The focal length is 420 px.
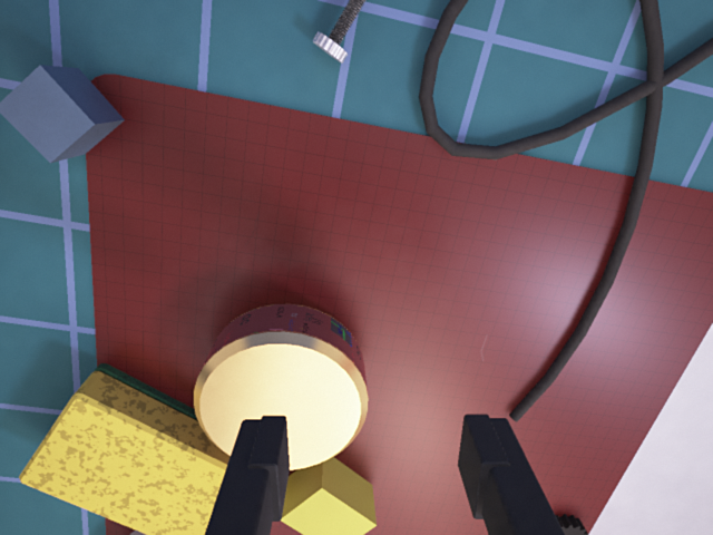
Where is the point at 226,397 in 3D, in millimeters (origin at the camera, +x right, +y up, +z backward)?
(-61, -61, -198)

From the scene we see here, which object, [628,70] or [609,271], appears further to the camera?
[609,271]

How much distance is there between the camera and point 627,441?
271 mm

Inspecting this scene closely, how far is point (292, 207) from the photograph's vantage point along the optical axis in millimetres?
200

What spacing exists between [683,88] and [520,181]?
80 mm

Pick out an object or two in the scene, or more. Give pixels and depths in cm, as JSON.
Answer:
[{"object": "block", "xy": [329, 501], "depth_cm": 23.9}, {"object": "cube", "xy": [59, 112], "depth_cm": 15.6}, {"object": "bolt", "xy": [339, 31], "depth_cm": 16.6}, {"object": "can", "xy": [285, 379], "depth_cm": 19.6}, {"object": "sponge", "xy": [130, 457], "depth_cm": 21.9}]

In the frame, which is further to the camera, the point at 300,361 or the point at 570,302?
the point at 570,302

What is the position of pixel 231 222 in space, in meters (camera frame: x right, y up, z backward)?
(-0.060, 0.022, -0.201)

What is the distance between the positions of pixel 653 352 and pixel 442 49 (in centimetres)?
20.8

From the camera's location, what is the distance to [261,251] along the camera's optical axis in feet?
0.68

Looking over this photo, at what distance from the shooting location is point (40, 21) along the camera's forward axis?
0.17 m

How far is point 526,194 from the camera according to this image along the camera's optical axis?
0.20 meters

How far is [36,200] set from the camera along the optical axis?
194 millimetres

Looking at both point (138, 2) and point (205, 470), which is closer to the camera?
point (138, 2)

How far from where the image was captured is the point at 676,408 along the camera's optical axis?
3.905 feet

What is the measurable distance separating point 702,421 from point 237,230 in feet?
5.04

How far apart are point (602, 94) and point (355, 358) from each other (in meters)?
0.17

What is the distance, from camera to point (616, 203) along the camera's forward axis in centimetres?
20.8
